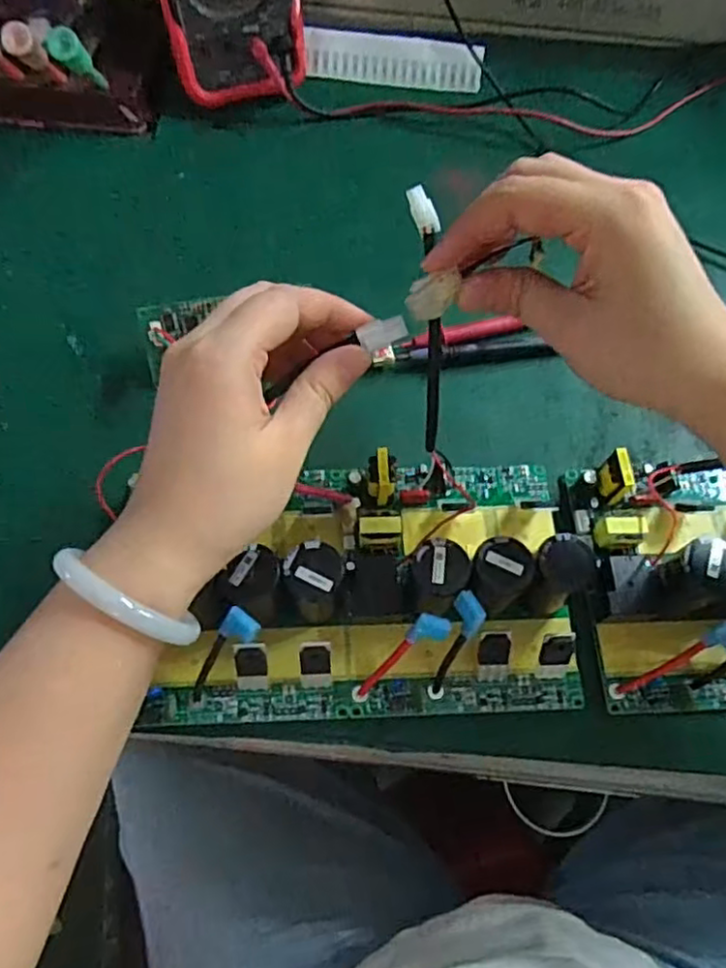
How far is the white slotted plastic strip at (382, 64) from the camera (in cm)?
52.8
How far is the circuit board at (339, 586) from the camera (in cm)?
34.2
